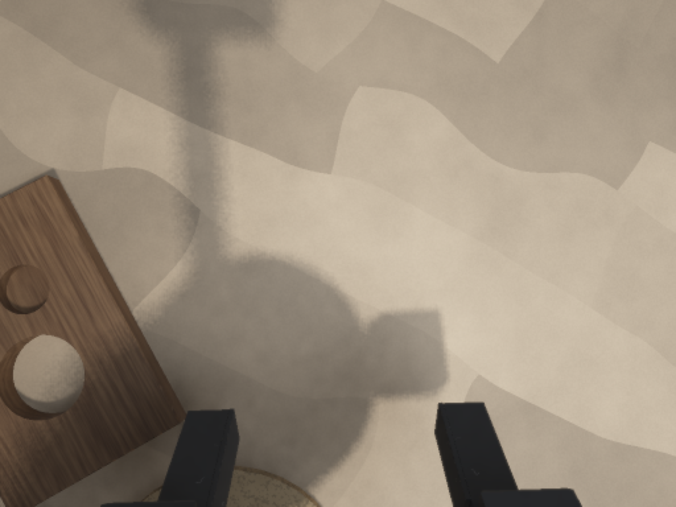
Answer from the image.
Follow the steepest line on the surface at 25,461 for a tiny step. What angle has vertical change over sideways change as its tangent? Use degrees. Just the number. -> 0
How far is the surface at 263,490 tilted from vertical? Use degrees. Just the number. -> 90
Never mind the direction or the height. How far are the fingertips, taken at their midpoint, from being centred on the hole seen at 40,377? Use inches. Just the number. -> 4.3
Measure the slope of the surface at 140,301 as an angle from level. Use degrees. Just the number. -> 0
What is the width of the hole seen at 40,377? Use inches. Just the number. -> 1.2
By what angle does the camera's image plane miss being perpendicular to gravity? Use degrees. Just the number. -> 5
